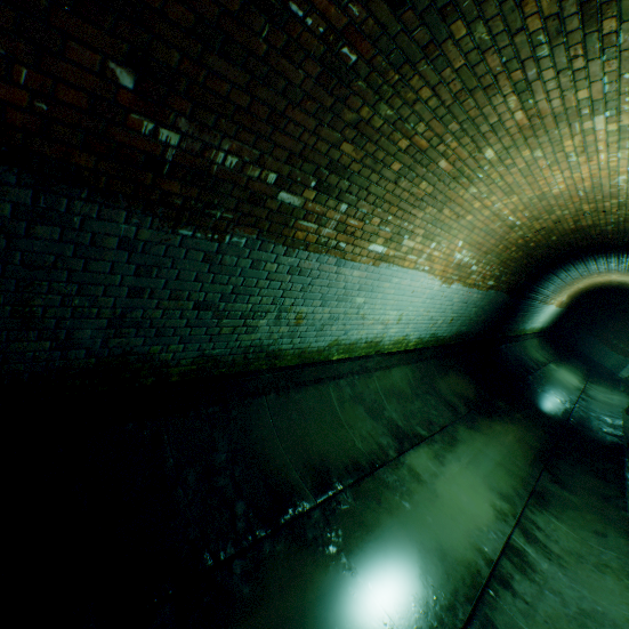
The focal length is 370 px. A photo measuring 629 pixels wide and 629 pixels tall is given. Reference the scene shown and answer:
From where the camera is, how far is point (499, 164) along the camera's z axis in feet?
13.5

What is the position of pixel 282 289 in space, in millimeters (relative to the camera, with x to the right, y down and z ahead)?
(-322, -251, 3698)

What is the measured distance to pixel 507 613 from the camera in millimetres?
3698

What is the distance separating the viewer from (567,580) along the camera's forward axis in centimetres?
446

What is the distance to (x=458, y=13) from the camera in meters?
2.21

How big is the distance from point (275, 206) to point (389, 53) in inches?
50.5

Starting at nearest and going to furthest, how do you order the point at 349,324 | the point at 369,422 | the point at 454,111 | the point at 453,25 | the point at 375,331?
1. the point at 453,25
2. the point at 454,111
3. the point at 349,324
4. the point at 369,422
5. the point at 375,331

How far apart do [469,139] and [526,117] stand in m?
0.50

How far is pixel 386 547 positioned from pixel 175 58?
4.55 meters

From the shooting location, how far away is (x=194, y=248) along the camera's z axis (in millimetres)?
2751

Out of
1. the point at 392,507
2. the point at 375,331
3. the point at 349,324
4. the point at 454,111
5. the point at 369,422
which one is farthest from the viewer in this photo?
the point at 375,331

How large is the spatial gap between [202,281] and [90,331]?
2.85 feet

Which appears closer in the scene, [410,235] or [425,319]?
[410,235]

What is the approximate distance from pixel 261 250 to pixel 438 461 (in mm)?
4578

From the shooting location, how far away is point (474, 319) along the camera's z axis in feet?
30.4

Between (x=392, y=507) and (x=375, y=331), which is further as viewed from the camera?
(x=375, y=331)

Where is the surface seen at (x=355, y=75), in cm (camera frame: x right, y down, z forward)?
(27, -158, 244)

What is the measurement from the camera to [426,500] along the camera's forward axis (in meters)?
4.83

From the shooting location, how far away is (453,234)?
17.4 feet

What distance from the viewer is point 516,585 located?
409cm

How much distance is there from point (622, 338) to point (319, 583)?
25.5 meters

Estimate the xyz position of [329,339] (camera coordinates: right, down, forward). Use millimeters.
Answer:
(204, 347, 4980)

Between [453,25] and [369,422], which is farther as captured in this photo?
[369,422]
